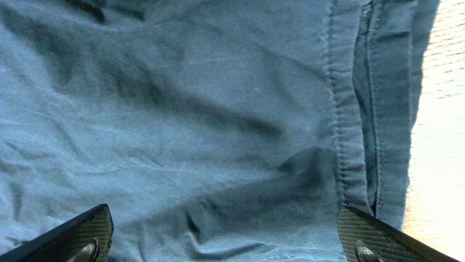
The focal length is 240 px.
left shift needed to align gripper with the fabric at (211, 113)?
Yes

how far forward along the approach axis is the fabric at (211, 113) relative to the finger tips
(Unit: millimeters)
45 mm

